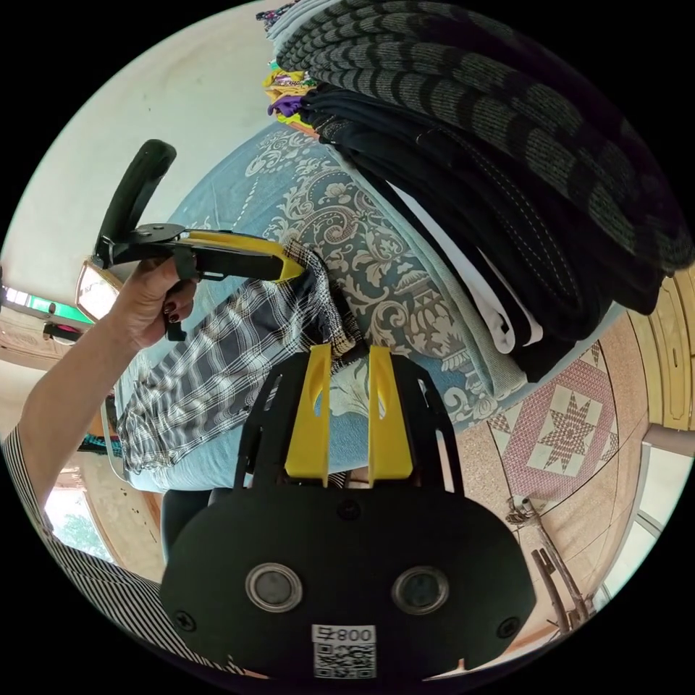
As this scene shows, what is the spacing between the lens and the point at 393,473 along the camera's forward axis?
59mm

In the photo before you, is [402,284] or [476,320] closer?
[476,320]

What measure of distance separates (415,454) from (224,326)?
1.071 feet

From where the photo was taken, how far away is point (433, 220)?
0.129 metres

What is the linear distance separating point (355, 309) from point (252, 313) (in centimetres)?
14.6

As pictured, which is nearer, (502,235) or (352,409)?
(502,235)

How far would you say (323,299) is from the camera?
201 millimetres

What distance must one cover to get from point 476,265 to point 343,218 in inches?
8.35

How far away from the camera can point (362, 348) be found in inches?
8.27

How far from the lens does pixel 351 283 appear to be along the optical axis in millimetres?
233

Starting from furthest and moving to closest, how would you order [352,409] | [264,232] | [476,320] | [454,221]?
[264,232] → [352,409] → [476,320] → [454,221]

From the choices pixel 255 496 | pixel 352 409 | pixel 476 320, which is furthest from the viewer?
pixel 352 409

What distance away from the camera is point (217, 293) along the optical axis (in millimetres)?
330

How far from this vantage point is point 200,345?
311mm

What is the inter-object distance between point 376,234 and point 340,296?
9.5 centimetres

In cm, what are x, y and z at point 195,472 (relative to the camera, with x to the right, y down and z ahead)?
(-30.9, 23.7, 29.8)

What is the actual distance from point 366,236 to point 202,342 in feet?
1.057

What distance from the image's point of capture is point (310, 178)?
11.33 inches

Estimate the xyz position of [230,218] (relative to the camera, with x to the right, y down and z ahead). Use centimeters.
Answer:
(-27.8, -31.4, 36.5)

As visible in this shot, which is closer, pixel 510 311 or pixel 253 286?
pixel 510 311

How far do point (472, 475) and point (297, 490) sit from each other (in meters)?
0.906

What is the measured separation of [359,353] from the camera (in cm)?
20.8

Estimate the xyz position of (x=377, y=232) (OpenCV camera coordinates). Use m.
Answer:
(0.035, -0.155, 0.231)
